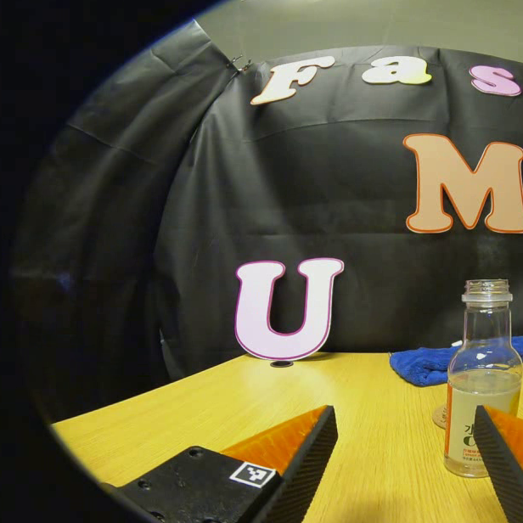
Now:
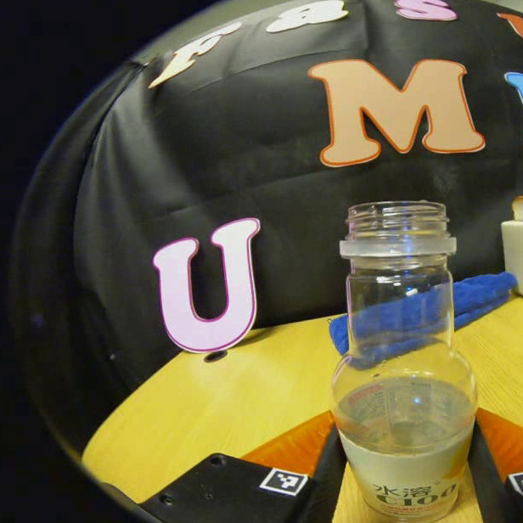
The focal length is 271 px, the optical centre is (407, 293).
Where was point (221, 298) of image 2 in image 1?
[297, 318]
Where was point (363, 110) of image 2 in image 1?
[443, 187]
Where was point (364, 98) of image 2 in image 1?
[445, 175]
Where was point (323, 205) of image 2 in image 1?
[400, 262]
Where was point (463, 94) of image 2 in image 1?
[521, 179]
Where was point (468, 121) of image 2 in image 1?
[522, 206]
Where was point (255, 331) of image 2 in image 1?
[320, 352]
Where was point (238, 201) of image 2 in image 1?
[327, 242]
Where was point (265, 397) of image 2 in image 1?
[337, 398]
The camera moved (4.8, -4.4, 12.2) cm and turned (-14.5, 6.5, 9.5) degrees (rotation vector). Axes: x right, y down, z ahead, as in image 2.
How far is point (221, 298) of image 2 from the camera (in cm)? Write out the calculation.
Same point in image 1: (297, 318)
Lens distortion: too large to triangulate
Depth by eye ≈ 49.6 cm
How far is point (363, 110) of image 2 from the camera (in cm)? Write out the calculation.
Same point in image 1: (443, 187)
Lens distortion: too large to triangulate
Depth by eye ≈ 42.9 cm
